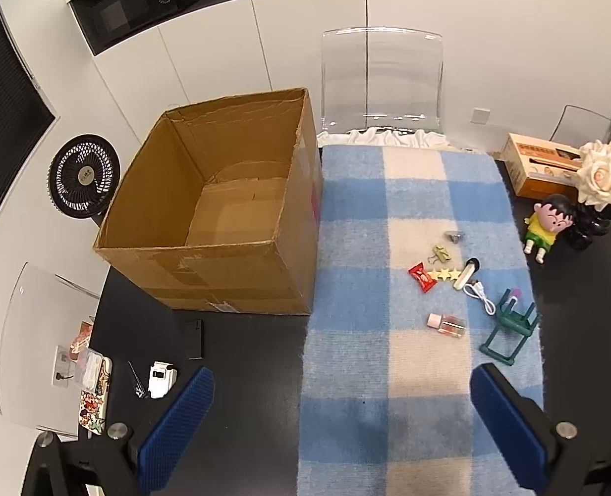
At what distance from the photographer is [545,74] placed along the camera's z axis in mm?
875

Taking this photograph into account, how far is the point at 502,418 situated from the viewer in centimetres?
7.0

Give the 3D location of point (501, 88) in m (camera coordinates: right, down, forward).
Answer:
(0.843, -0.753, 1.021)

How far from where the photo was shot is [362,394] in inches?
15.30

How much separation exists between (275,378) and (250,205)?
1.064 feet

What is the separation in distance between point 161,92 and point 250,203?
1120 mm

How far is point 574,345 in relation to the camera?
1.146 feet

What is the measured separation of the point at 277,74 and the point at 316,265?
103.8 cm

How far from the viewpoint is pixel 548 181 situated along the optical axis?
0.456 m

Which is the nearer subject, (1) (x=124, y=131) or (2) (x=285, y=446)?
(2) (x=285, y=446)

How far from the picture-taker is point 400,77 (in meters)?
1.112

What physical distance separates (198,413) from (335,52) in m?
1.087

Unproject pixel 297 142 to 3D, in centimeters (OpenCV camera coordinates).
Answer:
(-1.2, -12.6, 34.9)

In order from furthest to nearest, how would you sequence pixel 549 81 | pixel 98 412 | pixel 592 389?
1. pixel 549 81
2. pixel 98 412
3. pixel 592 389

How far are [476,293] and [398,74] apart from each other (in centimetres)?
106.8

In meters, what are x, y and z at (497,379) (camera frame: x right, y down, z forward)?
(0.064, 0.044, 0.081)

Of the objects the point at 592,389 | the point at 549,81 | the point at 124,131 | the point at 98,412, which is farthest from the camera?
the point at 124,131

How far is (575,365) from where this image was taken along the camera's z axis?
33.2 cm

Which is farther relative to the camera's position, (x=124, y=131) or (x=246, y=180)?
(x=124, y=131)

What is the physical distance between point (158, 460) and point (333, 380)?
0.373 meters

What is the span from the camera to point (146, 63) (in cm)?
107.4

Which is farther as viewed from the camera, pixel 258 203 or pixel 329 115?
pixel 329 115

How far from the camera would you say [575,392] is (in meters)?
0.309
